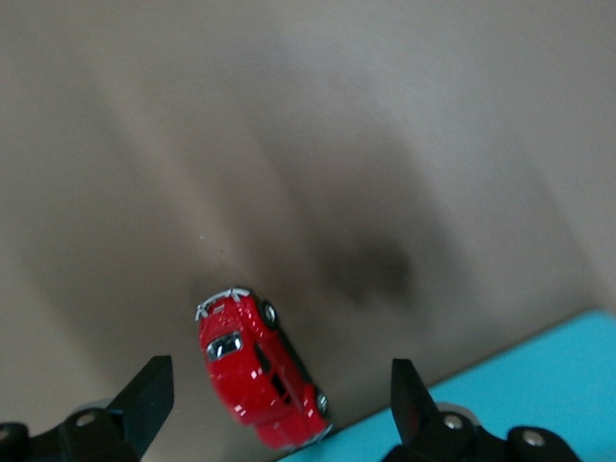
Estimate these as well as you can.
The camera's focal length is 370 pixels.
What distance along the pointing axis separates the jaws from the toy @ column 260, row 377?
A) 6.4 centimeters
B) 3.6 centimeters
B

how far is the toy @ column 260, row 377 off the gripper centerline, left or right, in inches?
Left: 0.6 inches

